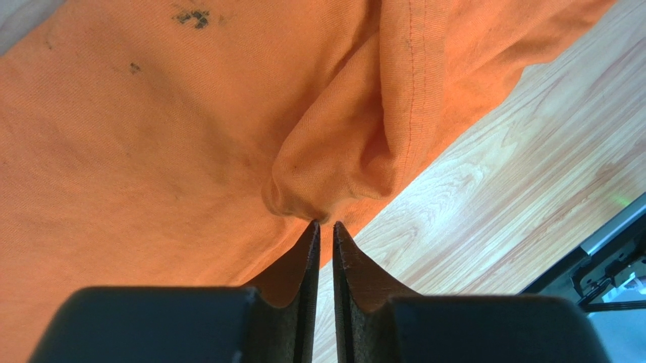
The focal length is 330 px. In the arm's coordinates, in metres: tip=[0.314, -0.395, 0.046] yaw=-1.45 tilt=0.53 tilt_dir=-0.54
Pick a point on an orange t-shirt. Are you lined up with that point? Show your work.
Orange t-shirt: pixel (189, 114)
Where the gripper would land: (309, 199)
Offset right in the picture ≈ -0.050 m
Offset up in the picture ≈ 0.051 m
Picture right, in the arm's axes = (cos(yaw), sin(yaw)) = (cos(-1.45), sin(-1.45)) = (0.121, -0.993)
Picture up, in the arm's axes = (-sin(yaw), cos(yaw)) = (0.993, 0.121)
Move = offset right · picture right + offset up · picture up = -0.050 · (0.121, -0.993) + 0.051 · (0.993, 0.121) = (0.045, 0.056) m
New position = tip + move = (0.314, -0.395) + (0.045, 0.056) = (0.359, -0.339) m
Distance to move = √(0.045² + 0.056²) = 0.072 m
Lined up (within 0.02 m)? 0.072 ≥ 0.02, so no
